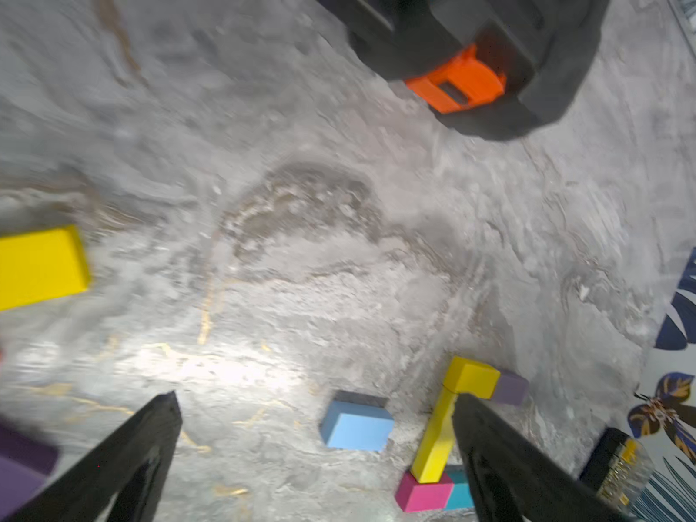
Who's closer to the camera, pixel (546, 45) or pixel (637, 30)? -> pixel (546, 45)
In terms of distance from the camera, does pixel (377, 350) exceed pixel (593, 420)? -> no
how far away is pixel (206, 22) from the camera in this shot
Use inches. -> 5.6 in
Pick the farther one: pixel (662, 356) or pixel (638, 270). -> pixel (662, 356)
